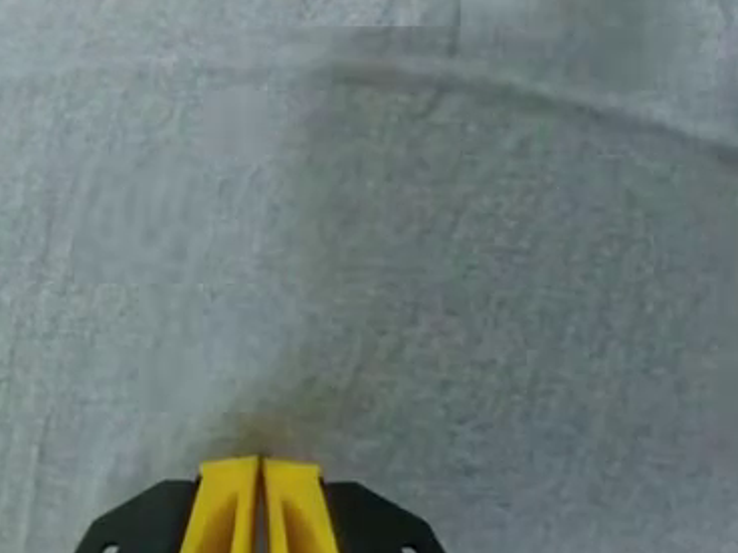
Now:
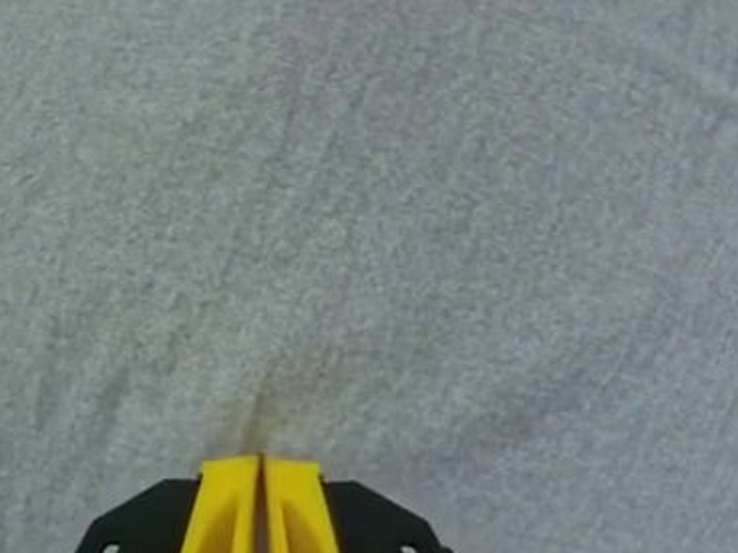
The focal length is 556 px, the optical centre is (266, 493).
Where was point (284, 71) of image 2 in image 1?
[44, 194]
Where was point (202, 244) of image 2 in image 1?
out of view
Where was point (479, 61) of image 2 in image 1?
[182, 136]
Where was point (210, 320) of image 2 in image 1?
[5, 393]
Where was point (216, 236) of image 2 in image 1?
[5, 328]
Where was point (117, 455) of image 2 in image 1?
out of view
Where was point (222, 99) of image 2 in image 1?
[7, 226]
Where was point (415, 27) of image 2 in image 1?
[132, 128]
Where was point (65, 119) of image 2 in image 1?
out of view
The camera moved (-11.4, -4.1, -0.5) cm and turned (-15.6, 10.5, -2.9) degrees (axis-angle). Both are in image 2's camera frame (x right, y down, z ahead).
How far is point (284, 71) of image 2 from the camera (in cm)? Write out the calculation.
In image 1: (44, 194)
Lens distortion: too large to triangulate
Depth by eye ≈ 13.7 cm
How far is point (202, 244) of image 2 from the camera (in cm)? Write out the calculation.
In image 1: out of view, so can't triangulate
Depth by eye ≈ 15.7 cm
